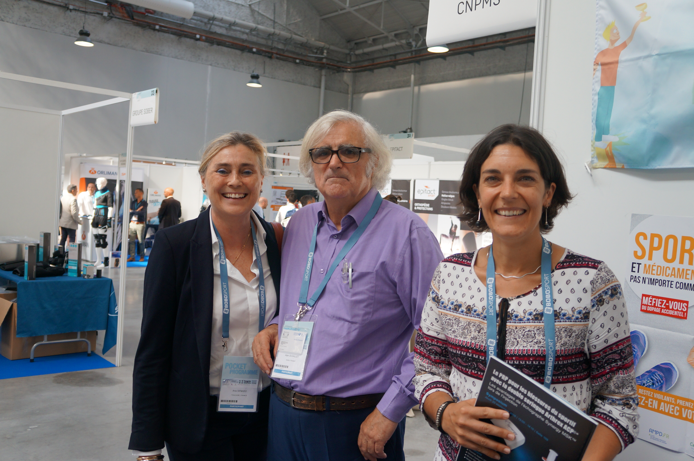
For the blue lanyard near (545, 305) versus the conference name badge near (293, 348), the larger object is the blue lanyard.
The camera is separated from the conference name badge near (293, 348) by 7ft.
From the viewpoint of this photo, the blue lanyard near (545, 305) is 6ft away.
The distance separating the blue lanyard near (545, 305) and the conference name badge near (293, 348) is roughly 3ft.
